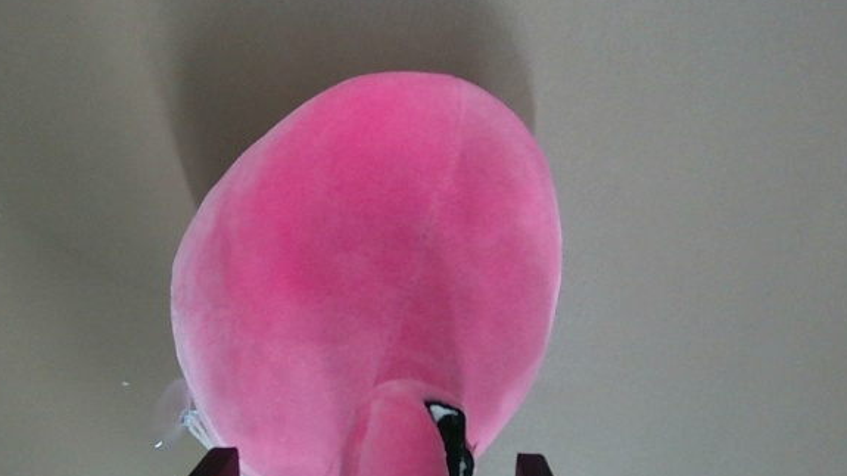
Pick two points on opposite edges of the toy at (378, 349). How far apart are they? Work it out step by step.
True span ~ 11.6 cm
Endpoints: (177, 349), (544, 349)
Apparent span = 544 - 177 = 367 px
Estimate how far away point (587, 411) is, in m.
0.322
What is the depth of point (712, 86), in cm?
21.7
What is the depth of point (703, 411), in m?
0.316
